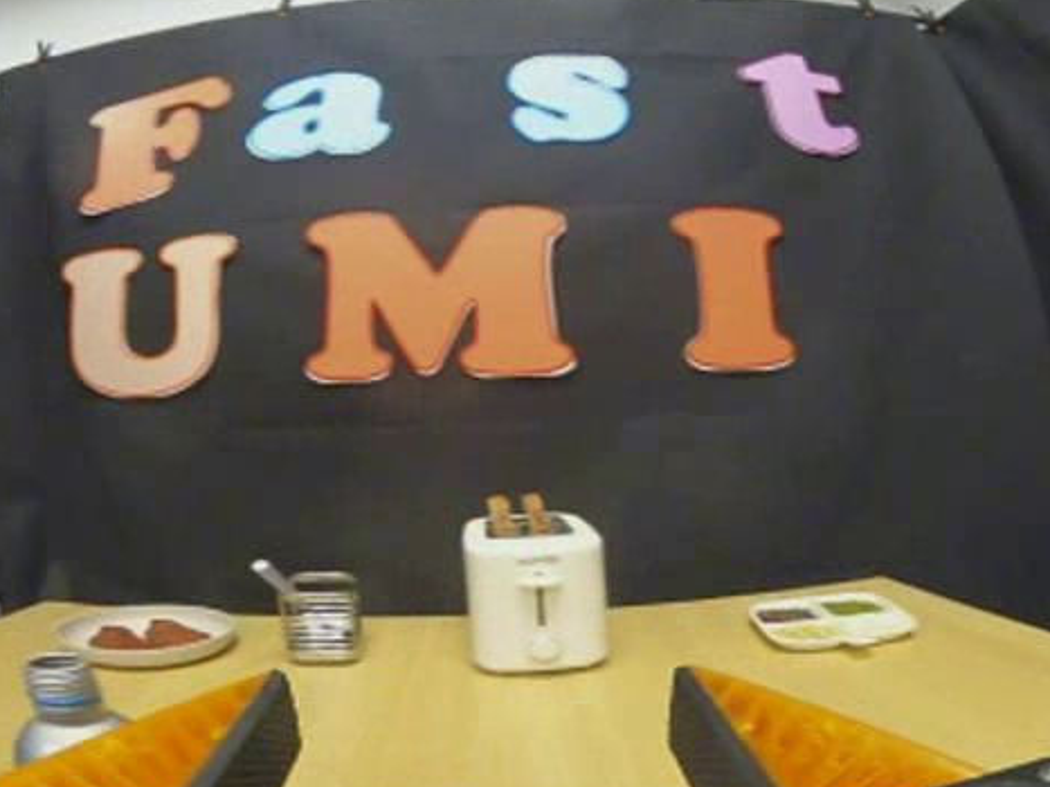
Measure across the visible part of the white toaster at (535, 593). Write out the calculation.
Actual size: about 12.6 cm
Endpoints: (468, 597), (605, 589)
Size in pixels = sqrt((605 - 468)^2 + (597 - 589)^2) = 137 px
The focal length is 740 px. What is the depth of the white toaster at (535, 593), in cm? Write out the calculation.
Distance = focal length * actual size / size in pixels = 740 * 12.6 / 137 = 68.1 cm
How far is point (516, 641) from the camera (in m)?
0.65
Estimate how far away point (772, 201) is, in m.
0.93
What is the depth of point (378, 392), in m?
0.93
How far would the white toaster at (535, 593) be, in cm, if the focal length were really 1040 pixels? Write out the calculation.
Distance = focal length * actual size / size in pixels = 1040 * 12.6 / 137 = 95.6 cm
